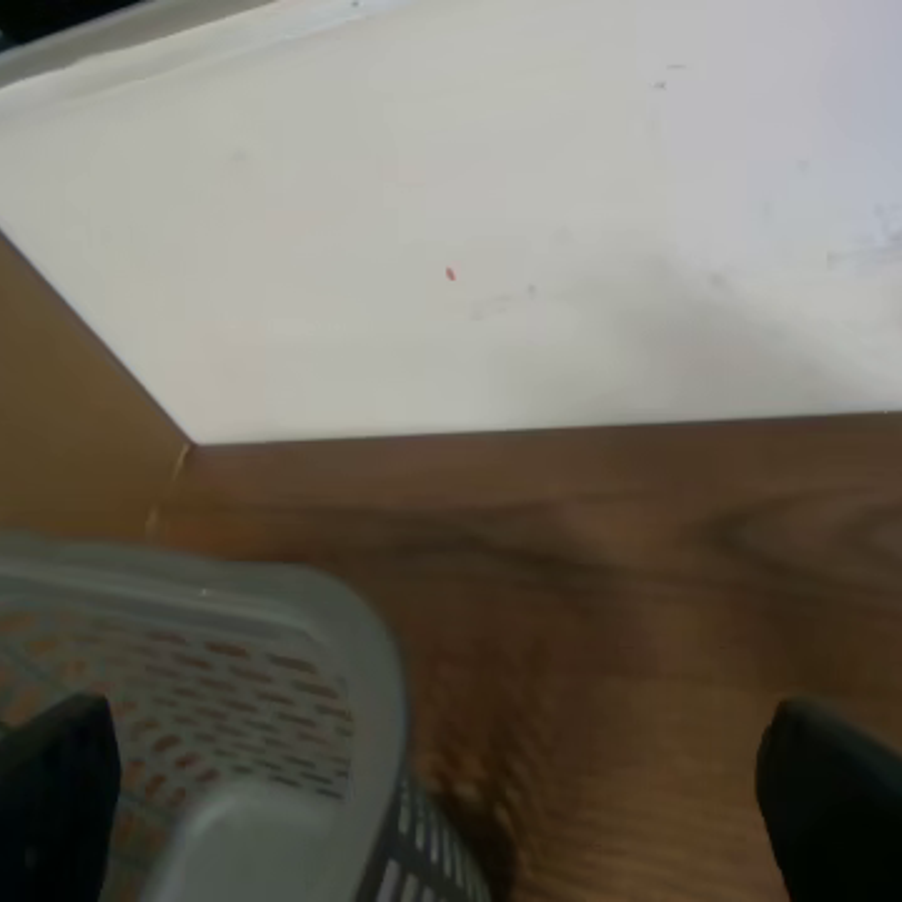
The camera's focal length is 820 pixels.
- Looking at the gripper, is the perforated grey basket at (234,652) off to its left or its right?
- left
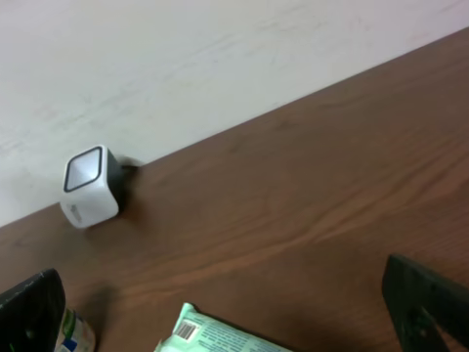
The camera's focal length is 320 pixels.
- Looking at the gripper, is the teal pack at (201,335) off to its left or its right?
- left
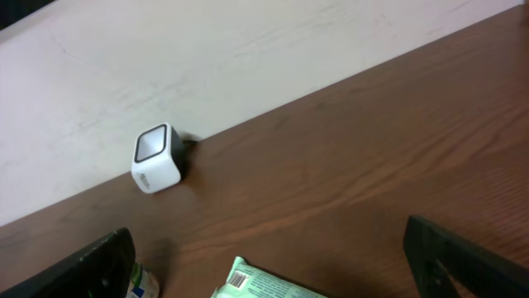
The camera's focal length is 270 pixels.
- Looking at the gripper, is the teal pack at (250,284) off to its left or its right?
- left
